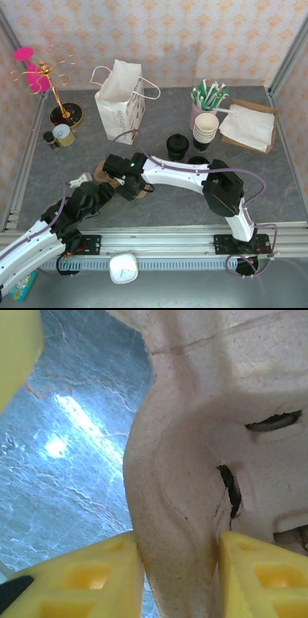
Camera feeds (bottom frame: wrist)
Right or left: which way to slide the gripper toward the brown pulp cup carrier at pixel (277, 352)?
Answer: Right
